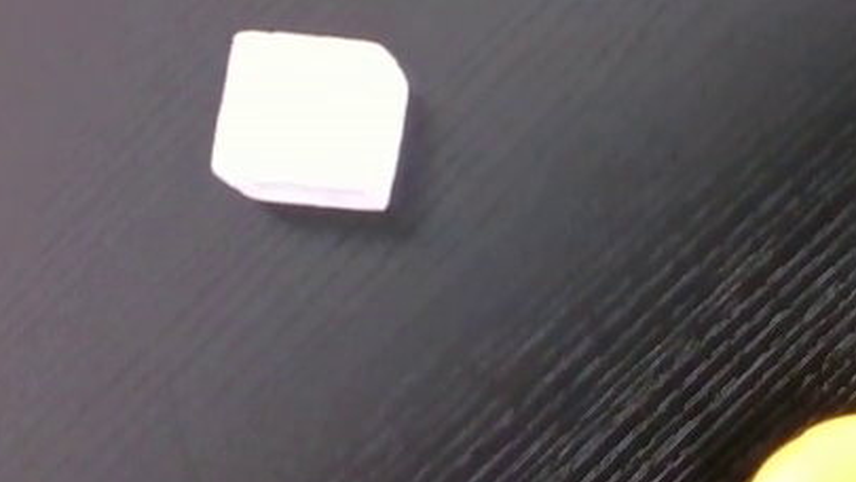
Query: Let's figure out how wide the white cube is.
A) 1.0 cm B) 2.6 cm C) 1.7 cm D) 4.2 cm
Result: D
